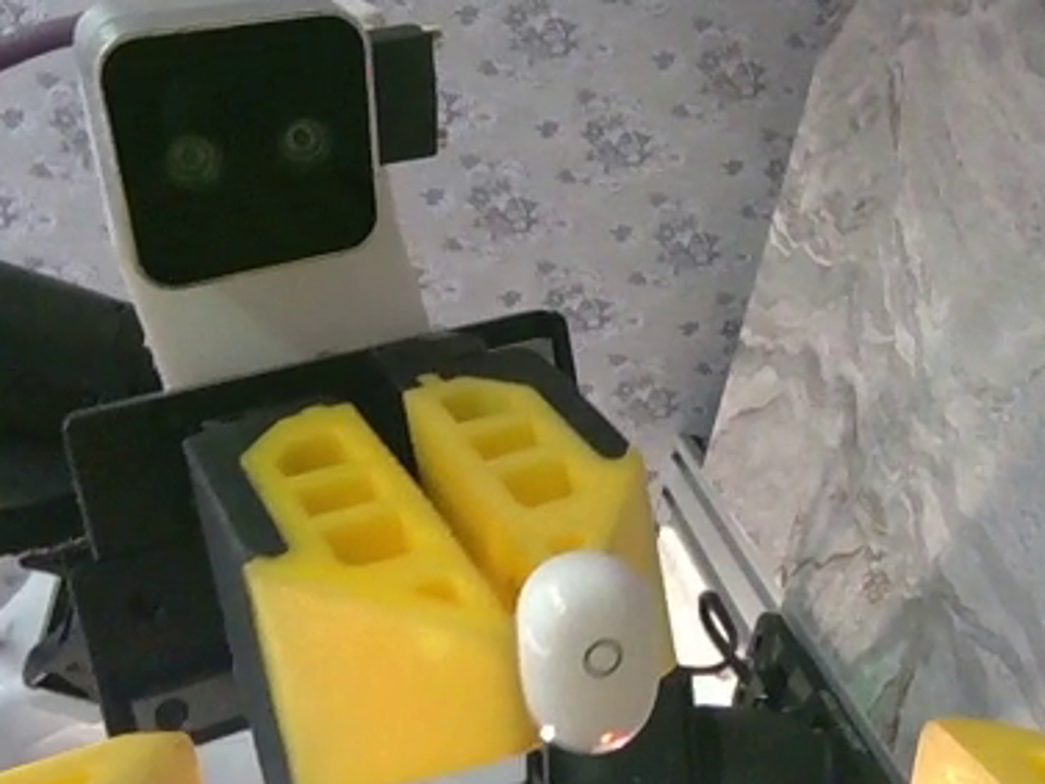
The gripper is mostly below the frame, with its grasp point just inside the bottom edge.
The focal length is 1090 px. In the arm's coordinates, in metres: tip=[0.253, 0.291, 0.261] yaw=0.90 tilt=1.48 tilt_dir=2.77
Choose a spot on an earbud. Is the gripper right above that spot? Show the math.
Earbud: at (594, 649)
Going straight down, the gripper lands: right of the picture
Gap right in the picture ~ -0.006 m
Gap up in the picture ~ 0.017 m
Picture right, in the arm's axes = (cos(yaw), sin(yaw)) = (cos(0.90), sin(0.90)) = (0.622, 0.783)
Picture up, in the arm's axes = (-sin(yaw), cos(yaw)) = (-0.783, 0.622)
Move = gap right * picture right + gap up * picture up = -0.006 * (0.622, 0.783) + 0.017 * (-0.783, 0.622) = (-0.017, 0.006) m
New position = tip + move = (0.253, 0.291) + (-0.017, 0.006) = (0.236, 0.297) m
Length of the move = sqrt((-0.017)**2 + 0.006**2) = 0.018 m
Lined up (within 0.02 m)? 0.018 < 0.02, so yes
